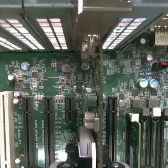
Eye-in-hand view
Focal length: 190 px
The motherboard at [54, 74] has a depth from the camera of 18.2 centimeters.
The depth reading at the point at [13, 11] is 7.8 centimeters.
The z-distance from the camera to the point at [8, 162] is 16.8 centimeters.
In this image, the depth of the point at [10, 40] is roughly 13.0 centimeters.
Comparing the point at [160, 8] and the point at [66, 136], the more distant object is the point at [66, 136].
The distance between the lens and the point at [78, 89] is 18.2 centimeters.
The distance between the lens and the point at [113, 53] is 18.4 centimeters.
